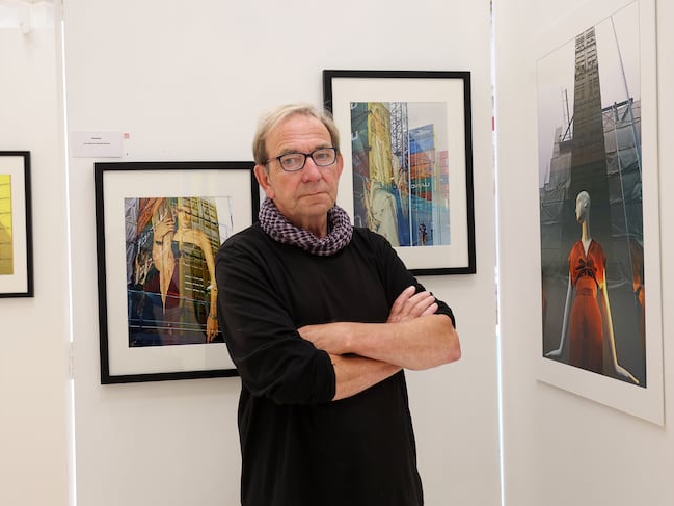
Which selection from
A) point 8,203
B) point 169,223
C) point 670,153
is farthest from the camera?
point 8,203

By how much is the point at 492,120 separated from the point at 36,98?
234 cm

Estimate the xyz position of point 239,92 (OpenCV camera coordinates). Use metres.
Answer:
(-0.34, -0.56, 2.35)

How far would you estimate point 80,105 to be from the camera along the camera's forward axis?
2.25 meters

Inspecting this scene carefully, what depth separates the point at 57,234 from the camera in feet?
11.5

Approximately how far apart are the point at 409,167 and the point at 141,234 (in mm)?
970

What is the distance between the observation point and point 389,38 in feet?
8.08

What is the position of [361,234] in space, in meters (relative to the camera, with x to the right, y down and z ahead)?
(0.07, -0.06, 2.01)

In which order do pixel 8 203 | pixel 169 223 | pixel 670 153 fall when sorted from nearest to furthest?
pixel 670 153
pixel 169 223
pixel 8 203

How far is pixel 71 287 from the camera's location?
2254 mm

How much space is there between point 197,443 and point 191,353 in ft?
1.03

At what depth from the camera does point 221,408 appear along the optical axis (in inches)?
91.8

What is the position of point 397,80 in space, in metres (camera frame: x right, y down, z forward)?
(0.22, -0.62, 2.43)

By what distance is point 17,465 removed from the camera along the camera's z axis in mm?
3514

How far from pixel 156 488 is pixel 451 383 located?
1111 millimetres

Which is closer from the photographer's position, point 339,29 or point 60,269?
point 339,29

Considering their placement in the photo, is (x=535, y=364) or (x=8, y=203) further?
(x=8, y=203)

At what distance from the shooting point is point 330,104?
238 cm

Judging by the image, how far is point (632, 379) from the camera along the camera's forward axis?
1808 mm

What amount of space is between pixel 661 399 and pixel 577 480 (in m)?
0.55

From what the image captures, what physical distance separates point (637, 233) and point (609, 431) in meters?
0.59

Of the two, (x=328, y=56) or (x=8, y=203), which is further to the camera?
(x=8, y=203)

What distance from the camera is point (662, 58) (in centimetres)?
167
